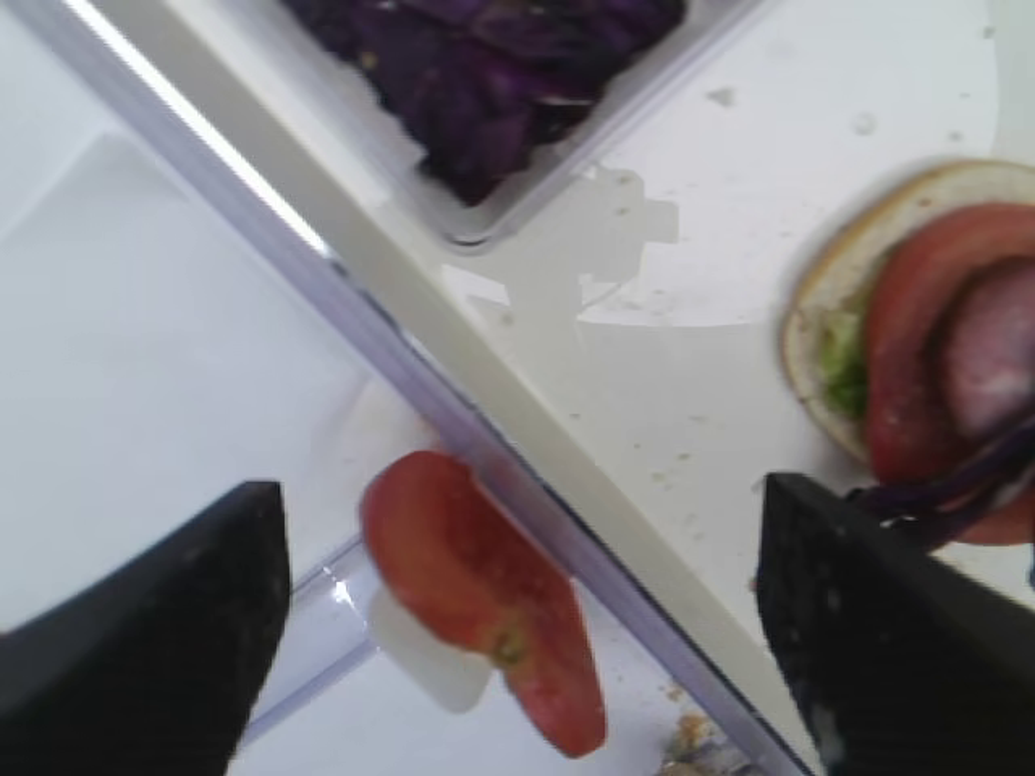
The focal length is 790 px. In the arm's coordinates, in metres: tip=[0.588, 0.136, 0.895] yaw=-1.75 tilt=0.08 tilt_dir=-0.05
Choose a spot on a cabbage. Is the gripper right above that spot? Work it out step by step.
Cabbage: pixel (487, 80)
Spot straight below the gripper: (522, 337)
Error right in the picture ≈ -0.008 m
Error up in the picture ≈ 0.069 m
Picture right, in the arm's axes = (cos(yaw), sin(yaw)) = (cos(-1.75), sin(-1.75)) = (-0.178, -0.984)
Picture up, in the arm's axes = (-sin(yaw), cos(yaw)) = (0.984, -0.178)
Move = error right × picture right + error up × picture up = -0.008 × (-0.178, -0.984) + 0.069 × (0.984, -0.178) = (0.069, -0.004) m
Goal = tip + move = (0.588, 0.136) + (0.069, -0.004) = (0.657, 0.132) m
Length of the move = √(0.069² + (-0.004)²) = 0.069 m
Lined up (within 0.02 m)? 0.069 ≥ 0.02, so no
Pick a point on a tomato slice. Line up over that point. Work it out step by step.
Tomato slice: pixel (455, 561)
Spot straight below the gripper: (522, 337)
Error right in the picture ≈ -0.017 m
Error up in the picture ≈ -0.042 m
Picture right, in the arm's axes = (cos(yaw), sin(yaw)) = (cos(-1.75), sin(-1.75)) = (-0.178, -0.984)
Picture up, in the arm's axes = (-sin(yaw), cos(yaw)) = (0.984, -0.178)
Move = error right × picture right + error up × picture up = -0.017 × (-0.178, -0.984) + (-0.042) × (0.984, -0.178) = (-0.038, 0.024) m
Goal = tip + move = (0.588, 0.136) + (-0.038, 0.024) = (0.550, 0.160) m
Length of the move = √((-0.038)² + 0.024²) = 0.045 m
Lined up before moving (within 0.02 m)? 0.045 ≥ 0.02, so no
